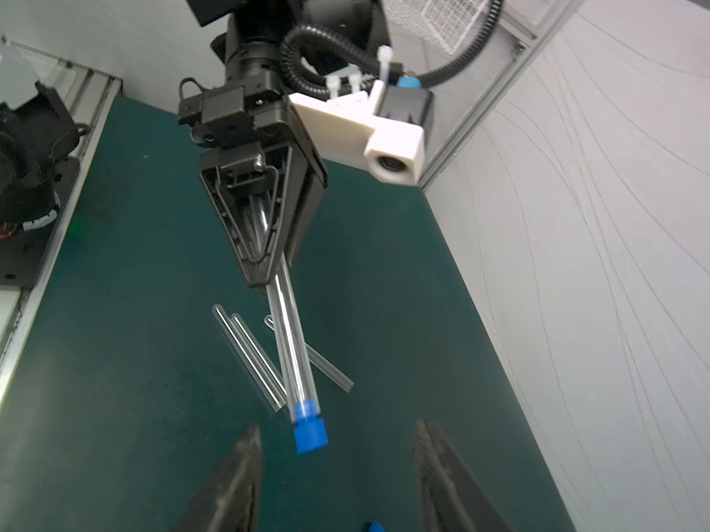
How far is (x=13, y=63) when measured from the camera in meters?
0.26

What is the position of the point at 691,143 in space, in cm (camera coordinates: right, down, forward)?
(46.5, -15.9, 47.7)

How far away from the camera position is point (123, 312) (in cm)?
37.0

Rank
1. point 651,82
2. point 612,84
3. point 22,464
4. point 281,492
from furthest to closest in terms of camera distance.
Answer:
point 612,84 > point 651,82 > point 281,492 > point 22,464

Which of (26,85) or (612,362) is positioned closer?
(26,85)

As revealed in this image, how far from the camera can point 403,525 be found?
0.41 metres

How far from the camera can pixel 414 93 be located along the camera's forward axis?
0.20 meters

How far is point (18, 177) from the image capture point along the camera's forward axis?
29.1 cm

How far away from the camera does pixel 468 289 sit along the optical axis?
0.78 meters

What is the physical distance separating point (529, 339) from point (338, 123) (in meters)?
0.59

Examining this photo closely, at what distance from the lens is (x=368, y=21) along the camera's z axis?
0.21 meters

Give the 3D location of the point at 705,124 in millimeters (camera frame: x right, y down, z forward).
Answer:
(474, -179, 467)

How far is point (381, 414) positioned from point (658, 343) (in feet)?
1.30

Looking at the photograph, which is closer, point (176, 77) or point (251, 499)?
point (251, 499)

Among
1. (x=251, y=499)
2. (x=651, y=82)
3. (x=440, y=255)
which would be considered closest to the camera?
(x=251, y=499)

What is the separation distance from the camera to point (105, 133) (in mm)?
488

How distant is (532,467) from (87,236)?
29.44 inches

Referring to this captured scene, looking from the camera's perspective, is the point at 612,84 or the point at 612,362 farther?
the point at 612,84

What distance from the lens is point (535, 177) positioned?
66.1 cm

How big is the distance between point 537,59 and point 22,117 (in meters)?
0.84

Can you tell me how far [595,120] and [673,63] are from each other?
107 mm

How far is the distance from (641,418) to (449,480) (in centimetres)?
58.8

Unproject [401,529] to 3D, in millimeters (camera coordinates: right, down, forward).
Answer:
(55, 300, 411)
